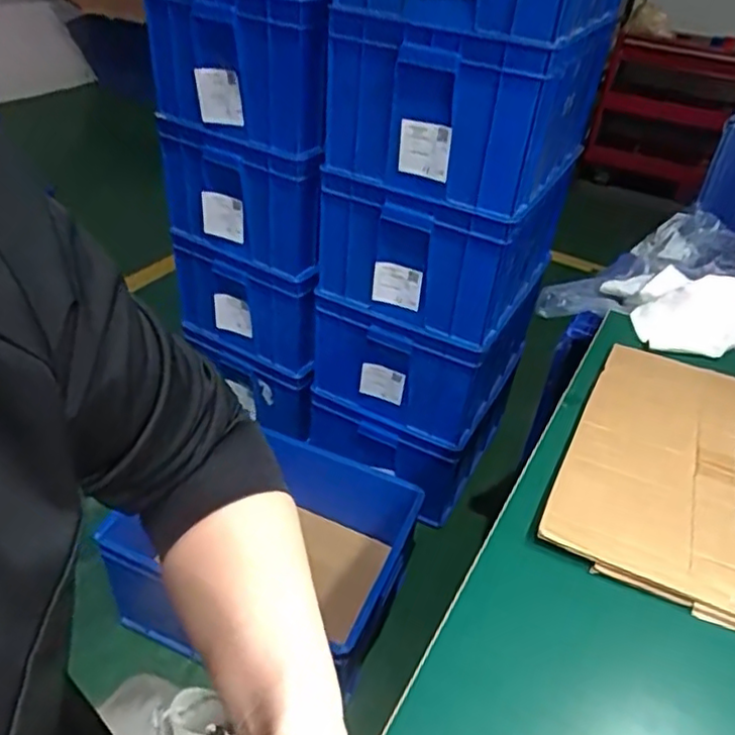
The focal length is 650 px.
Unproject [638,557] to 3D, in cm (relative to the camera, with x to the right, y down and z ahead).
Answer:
(24.0, 16.9, 57.3)

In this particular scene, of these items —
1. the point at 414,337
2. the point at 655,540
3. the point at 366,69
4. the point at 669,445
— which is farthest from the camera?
the point at 414,337

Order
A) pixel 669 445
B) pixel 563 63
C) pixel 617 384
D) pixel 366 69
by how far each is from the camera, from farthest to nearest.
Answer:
pixel 366 69, pixel 563 63, pixel 617 384, pixel 669 445

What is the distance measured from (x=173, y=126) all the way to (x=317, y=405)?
2.399ft

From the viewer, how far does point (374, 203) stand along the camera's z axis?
125.2cm

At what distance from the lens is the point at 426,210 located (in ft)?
3.966

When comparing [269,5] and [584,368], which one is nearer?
[584,368]

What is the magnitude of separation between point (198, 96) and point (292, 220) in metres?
0.316

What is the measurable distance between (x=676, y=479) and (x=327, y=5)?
3.181 ft

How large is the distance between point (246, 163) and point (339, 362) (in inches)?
19.34

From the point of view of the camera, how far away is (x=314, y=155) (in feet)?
4.200

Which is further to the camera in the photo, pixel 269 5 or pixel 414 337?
pixel 414 337

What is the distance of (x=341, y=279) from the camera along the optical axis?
4.569 feet

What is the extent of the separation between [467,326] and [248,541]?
110.2 centimetres

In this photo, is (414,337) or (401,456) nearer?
(414,337)

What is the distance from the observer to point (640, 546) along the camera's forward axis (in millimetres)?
583

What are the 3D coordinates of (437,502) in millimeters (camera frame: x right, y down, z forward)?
(174, 333, 1599)

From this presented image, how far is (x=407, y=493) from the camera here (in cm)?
139.0

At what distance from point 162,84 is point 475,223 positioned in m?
0.757

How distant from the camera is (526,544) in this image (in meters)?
0.592

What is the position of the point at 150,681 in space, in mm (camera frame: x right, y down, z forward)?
(-226, 328, 673)

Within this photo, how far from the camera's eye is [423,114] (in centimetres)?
114.9

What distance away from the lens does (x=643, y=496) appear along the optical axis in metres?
0.641
